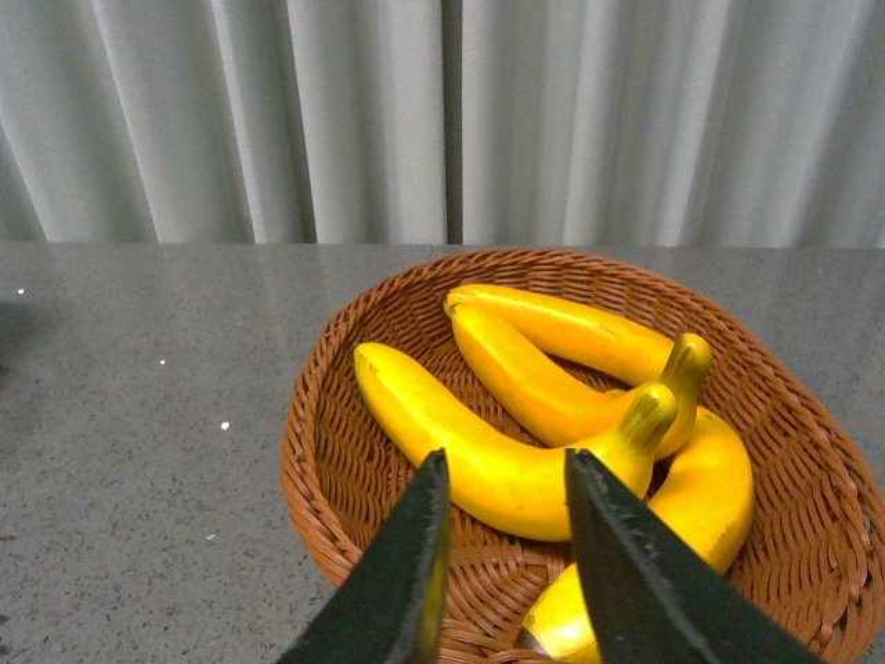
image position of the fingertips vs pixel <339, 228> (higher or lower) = lower
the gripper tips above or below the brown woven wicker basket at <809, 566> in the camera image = above
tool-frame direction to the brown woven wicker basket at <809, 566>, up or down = down
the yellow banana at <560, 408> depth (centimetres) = 31.4
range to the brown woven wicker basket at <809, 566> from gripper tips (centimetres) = 19.4
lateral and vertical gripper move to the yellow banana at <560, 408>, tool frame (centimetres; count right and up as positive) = +5.9, -12.2
